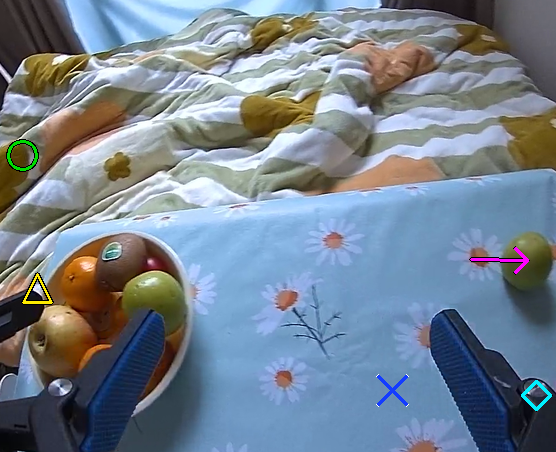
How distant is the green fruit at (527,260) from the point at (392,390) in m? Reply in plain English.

0.162 m

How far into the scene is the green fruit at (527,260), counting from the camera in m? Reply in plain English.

About 0.251 m.

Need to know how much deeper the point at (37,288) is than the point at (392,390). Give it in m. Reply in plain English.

My estimate is 0.342 m.

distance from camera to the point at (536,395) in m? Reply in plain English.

It's roughly 0.061 m from the lens.

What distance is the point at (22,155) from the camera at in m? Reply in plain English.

About 0.715 m from the camera.

